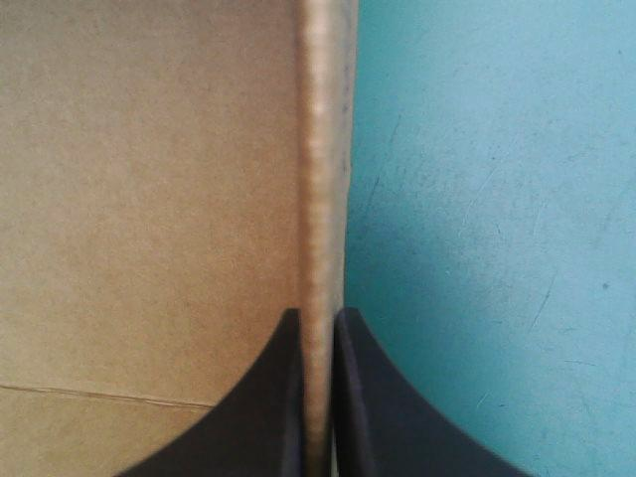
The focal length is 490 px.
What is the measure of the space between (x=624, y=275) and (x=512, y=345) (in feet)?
0.29

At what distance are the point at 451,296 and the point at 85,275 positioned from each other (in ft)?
0.84

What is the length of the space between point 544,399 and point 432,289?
10.1 cm

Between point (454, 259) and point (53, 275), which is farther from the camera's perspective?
point (454, 259)

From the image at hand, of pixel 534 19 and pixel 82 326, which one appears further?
pixel 534 19

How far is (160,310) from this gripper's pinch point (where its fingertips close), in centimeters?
8.8

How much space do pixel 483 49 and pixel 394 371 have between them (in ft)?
1.19

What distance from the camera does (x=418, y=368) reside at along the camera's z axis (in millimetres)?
357

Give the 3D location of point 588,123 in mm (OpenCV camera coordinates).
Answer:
(197, -66, 359)

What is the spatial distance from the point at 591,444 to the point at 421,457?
32.4cm

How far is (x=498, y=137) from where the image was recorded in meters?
0.38

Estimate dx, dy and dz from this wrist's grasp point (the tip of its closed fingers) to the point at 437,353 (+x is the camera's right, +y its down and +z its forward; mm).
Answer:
(86, 67, 233)

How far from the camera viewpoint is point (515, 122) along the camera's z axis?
37.4 cm

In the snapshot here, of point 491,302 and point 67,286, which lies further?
point 491,302

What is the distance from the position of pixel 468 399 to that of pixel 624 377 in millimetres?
99

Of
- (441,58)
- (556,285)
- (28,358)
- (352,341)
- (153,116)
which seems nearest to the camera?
(352,341)

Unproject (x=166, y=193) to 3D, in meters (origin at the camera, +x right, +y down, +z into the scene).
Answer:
(-0.053, -0.008, 0.175)

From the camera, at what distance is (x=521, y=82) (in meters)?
0.38

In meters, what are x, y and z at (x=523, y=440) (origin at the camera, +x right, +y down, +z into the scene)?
(0.137, 0.150, 0.329)

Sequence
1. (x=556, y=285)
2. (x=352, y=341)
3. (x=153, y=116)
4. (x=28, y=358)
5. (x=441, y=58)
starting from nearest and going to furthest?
1. (x=352, y=341)
2. (x=153, y=116)
3. (x=28, y=358)
4. (x=556, y=285)
5. (x=441, y=58)

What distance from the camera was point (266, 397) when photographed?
3.14 inches

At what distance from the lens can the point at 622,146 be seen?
1.146ft

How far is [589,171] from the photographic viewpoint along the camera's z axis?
352 mm

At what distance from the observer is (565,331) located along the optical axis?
0.34m

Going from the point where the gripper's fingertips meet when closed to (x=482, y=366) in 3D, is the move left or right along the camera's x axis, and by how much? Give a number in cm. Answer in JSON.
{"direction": "right", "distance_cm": 11.5}

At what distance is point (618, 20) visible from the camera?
367 mm

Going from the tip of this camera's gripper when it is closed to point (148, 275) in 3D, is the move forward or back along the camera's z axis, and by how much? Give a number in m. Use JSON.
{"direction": "forward", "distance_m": 0.062}
